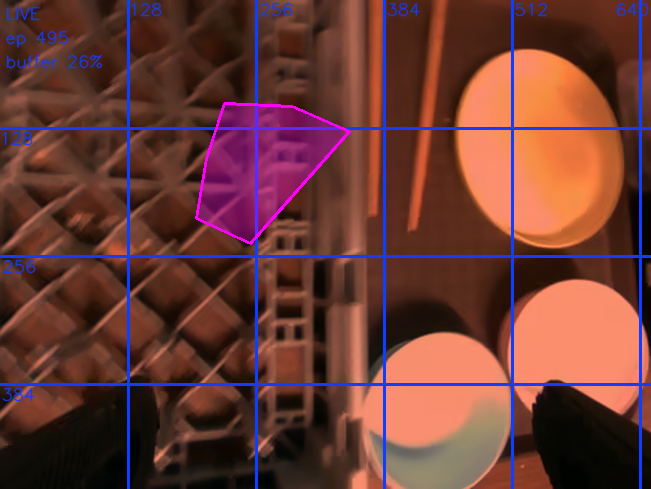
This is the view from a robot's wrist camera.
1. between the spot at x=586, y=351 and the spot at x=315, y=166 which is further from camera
The spot at x=586, y=351 is deeper.
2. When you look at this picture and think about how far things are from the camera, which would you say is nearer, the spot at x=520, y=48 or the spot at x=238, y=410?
The spot at x=238, y=410 is nearer.
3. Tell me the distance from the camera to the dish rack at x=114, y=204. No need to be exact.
Roughly 31 centimeters.
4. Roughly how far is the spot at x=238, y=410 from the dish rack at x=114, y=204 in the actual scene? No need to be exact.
Roughly 17 centimeters in a straight line.
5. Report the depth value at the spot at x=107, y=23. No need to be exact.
Somewhere near 31 centimeters.
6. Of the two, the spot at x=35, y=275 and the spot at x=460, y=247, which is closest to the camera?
It looks like the spot at x=35, y=275 is nearer.
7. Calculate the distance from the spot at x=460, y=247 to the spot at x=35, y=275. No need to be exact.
About 32 centimeters.
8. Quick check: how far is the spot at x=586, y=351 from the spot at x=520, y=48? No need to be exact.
They're about 30 centimeters apart.
